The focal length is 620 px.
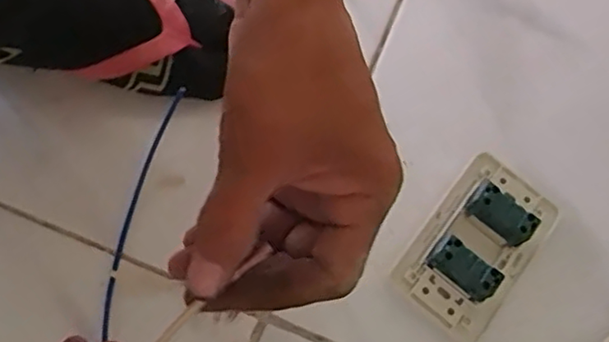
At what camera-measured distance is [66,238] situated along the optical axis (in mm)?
410

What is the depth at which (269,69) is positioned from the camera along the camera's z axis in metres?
0.23

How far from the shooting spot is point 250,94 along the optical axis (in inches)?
8.82

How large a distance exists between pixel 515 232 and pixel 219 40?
24.4 centimetres

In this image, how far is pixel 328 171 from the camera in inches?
9.06

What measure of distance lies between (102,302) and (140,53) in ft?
0.57

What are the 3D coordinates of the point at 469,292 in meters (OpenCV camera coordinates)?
(0.102, 0.075, 0.392)

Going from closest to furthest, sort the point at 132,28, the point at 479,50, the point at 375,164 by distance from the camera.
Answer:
the point at 375,164, the point at 132,28, the point at 479,50

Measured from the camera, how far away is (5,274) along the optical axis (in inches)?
15.72

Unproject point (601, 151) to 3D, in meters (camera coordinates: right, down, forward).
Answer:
(0.216, -0.014, 0.463)

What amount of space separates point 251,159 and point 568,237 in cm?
28.5

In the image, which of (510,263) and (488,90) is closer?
(510,263)

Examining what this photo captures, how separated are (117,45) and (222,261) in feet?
0.87

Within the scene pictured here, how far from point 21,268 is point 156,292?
91 millimetres

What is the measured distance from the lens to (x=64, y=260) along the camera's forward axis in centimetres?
40.3

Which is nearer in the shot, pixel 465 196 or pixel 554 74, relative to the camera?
pixel 465 196

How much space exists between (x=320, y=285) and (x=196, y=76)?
0.838 feet

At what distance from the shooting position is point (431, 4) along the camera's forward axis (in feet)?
1.69

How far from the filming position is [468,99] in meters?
0.47

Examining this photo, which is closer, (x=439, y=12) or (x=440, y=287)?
(x=440, y=287)

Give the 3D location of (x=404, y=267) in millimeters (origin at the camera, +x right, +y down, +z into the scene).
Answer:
(63, 61, 397)

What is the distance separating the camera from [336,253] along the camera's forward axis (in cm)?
24.0

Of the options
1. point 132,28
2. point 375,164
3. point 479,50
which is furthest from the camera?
point 479,50
